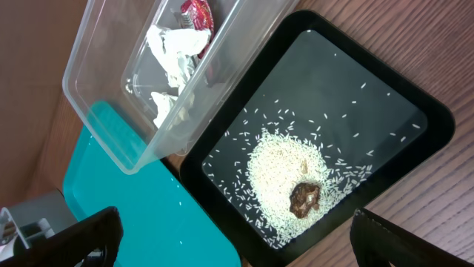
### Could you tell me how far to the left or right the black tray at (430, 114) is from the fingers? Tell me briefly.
7 inches right.

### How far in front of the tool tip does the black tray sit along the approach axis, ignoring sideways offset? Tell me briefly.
About 6 inches along the axis.

